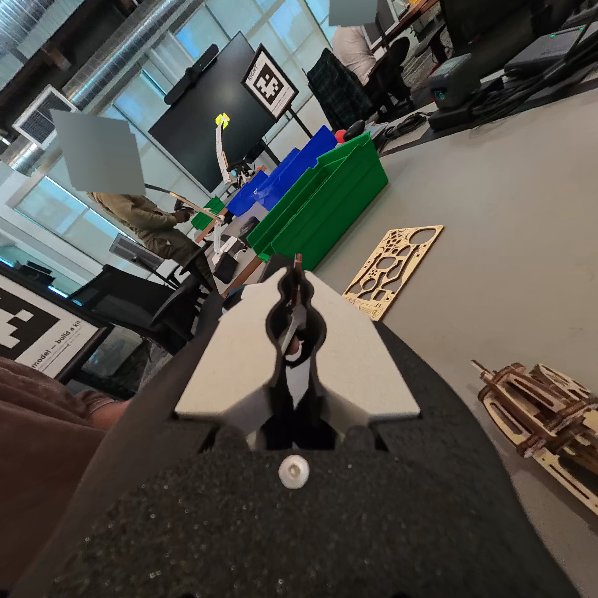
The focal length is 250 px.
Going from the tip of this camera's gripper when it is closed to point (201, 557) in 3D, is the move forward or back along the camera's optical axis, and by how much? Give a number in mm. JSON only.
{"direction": "back", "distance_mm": 113}

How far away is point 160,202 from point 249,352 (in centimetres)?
524.0

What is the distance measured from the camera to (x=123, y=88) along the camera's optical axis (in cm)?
393.1

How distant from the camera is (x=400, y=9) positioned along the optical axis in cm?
244.0

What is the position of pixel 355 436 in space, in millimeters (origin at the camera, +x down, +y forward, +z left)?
(32, 58, -13)

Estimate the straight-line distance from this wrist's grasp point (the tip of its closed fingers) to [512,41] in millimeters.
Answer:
1490

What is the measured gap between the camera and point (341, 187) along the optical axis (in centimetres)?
46.8

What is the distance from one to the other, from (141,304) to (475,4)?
7.314 ft

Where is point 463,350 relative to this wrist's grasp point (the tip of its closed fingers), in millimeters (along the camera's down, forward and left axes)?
(59, 62, -142)

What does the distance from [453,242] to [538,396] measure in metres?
0.210

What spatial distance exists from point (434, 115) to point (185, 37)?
5592mm

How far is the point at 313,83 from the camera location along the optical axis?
8.104ft

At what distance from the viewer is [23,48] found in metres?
2.212

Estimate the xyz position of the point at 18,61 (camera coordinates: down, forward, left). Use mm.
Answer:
(-2124, 2241, 2502)

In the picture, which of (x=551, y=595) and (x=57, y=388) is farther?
(x=57, y=388)

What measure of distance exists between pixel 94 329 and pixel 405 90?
3152 millimetres

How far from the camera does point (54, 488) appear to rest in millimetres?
218

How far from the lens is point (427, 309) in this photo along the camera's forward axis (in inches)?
10.43

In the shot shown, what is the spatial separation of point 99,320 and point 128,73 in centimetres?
521.6

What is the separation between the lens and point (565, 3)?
0.875 m

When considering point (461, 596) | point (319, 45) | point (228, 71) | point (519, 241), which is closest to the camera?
point (461, 596)

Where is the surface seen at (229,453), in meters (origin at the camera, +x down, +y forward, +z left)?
(0.032, 0.053, 0.015)

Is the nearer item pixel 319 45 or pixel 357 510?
pixel 357 510

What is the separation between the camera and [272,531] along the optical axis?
0.042 metres

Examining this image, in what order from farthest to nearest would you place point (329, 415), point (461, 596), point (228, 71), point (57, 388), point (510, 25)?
point (228, 71)
point (510, 25)
point (57, 388)
point (329, 415)
point (461, 596)

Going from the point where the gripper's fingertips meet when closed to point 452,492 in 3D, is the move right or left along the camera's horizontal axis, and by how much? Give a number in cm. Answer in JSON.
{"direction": "right", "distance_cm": 2.9}

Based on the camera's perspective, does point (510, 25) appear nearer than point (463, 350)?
No
